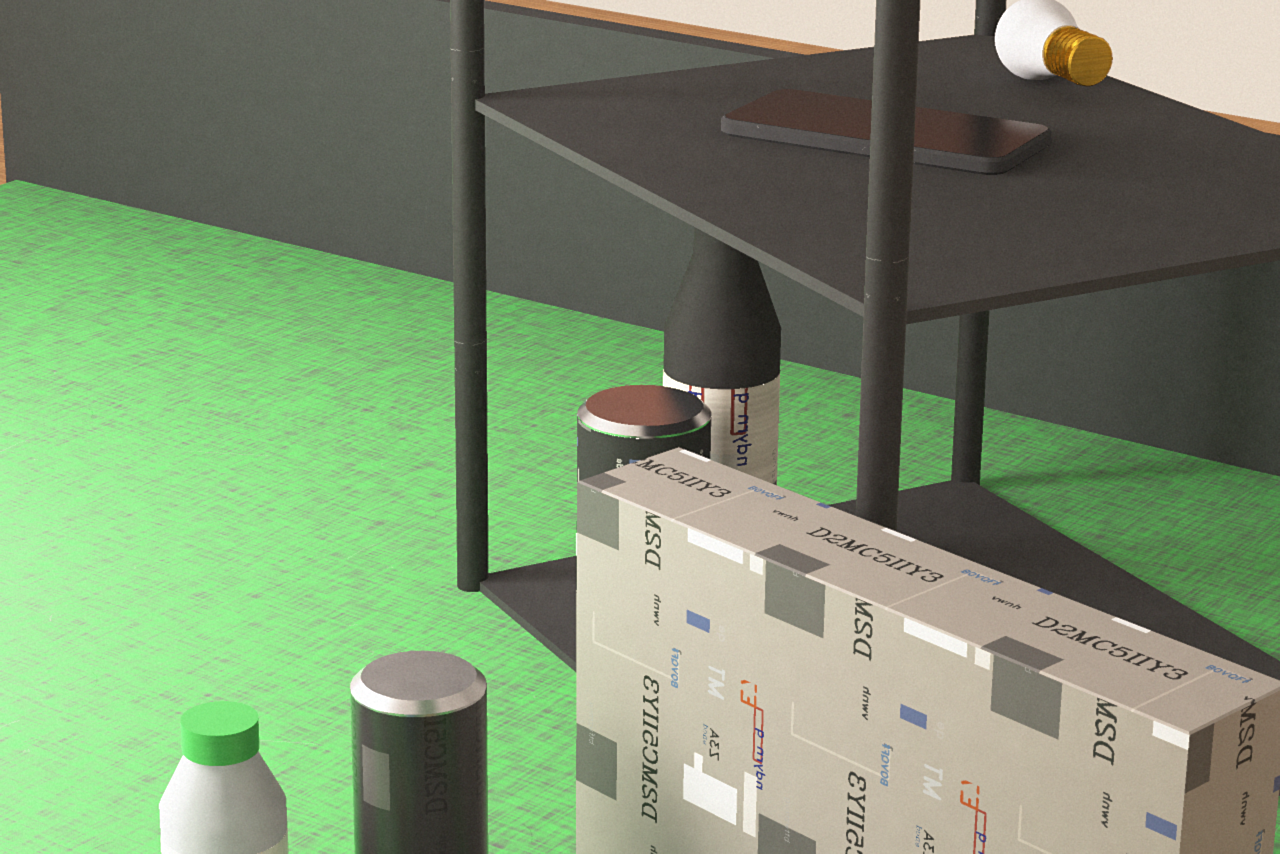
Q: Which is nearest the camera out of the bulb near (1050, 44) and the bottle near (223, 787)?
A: the bottle
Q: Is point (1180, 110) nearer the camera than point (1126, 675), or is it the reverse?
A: point (1126, 675)
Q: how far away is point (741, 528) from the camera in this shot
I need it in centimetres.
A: around 114cm
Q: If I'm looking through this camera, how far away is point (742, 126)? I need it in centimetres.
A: around 139cm
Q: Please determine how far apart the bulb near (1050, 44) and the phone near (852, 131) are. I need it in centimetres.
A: around 15cm
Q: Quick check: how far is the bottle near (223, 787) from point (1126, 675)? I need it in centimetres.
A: around 35cm
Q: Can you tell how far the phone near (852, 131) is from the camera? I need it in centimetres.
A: around 138cm
